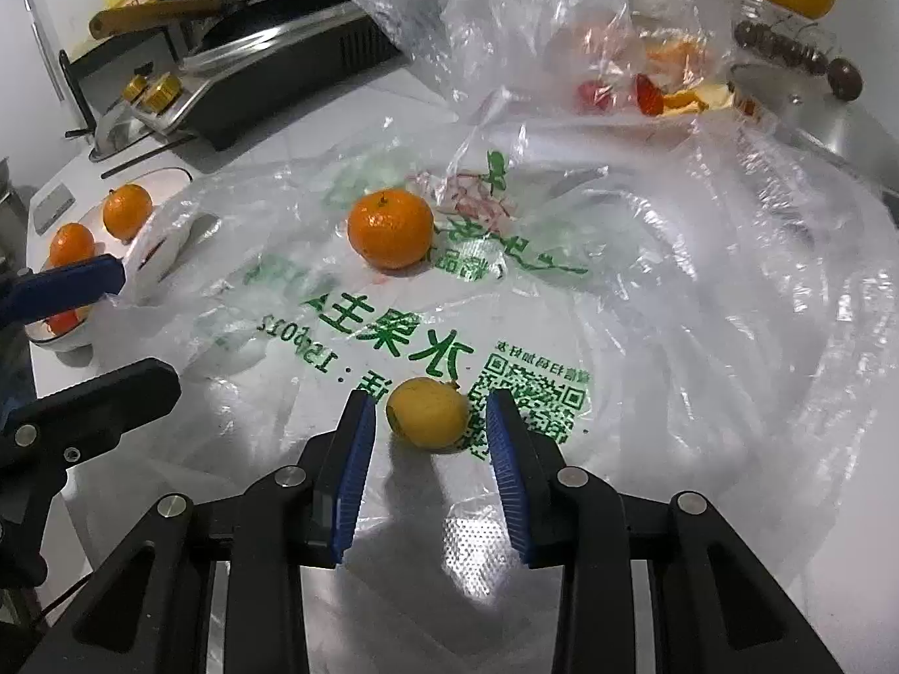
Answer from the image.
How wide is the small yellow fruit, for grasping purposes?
Around 29 millimeters
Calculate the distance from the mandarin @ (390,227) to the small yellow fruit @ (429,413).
Around 87 millimeters
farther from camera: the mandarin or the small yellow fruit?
The mandarin
